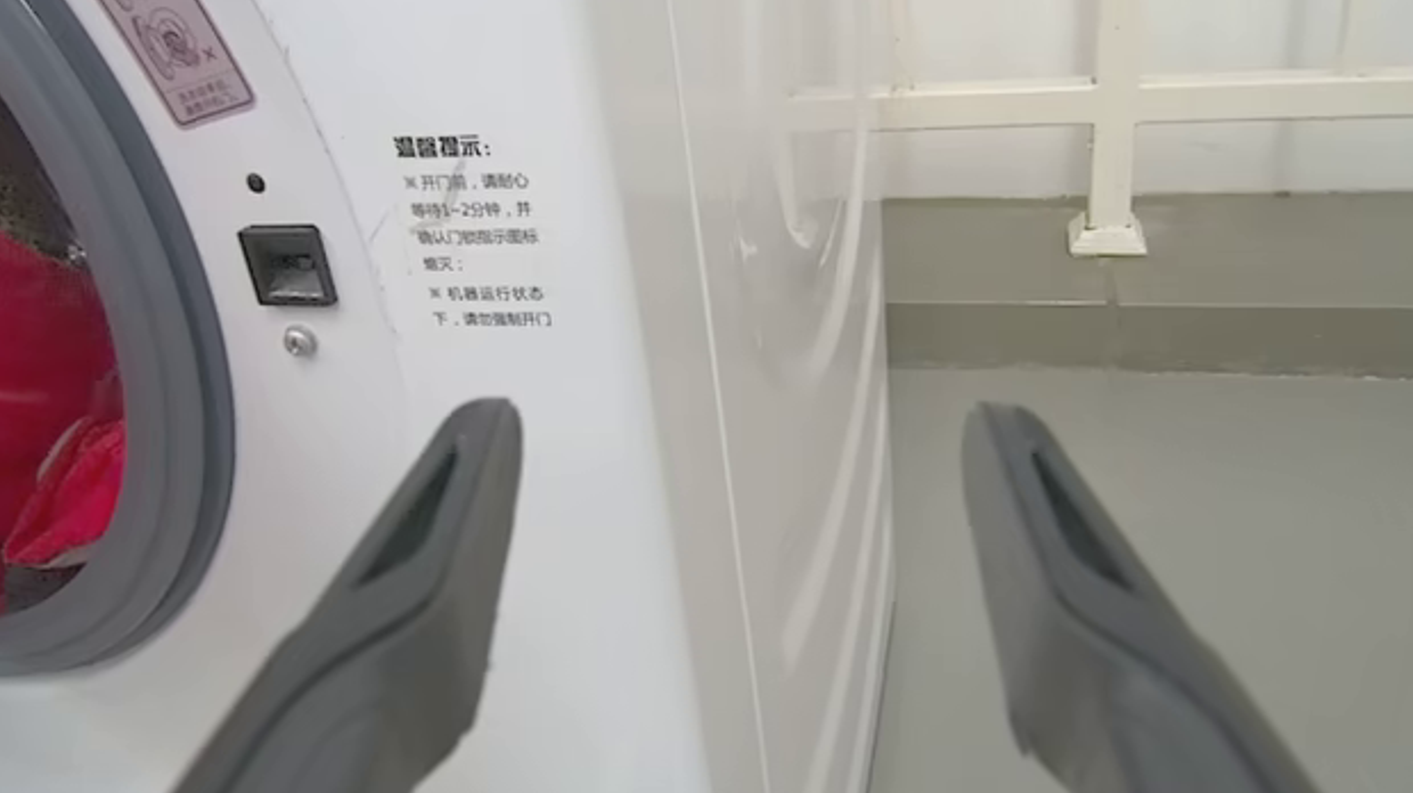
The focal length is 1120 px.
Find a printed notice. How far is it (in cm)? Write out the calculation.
Position in the image: (479, 244)
Edge pixels: (464, 132), (486, 333)
Span in the image = √((486 − 464)² + (333 − 132)²) = 202 px
Actual span ≈ 4.7 cm
Depth = focal length × actual span ÷ span in the image = 1120 × 4.7 ÷ 202 = 26.1 cm
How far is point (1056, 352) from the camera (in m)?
1.122
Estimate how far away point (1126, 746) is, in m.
0.071
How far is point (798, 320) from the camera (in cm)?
42.0
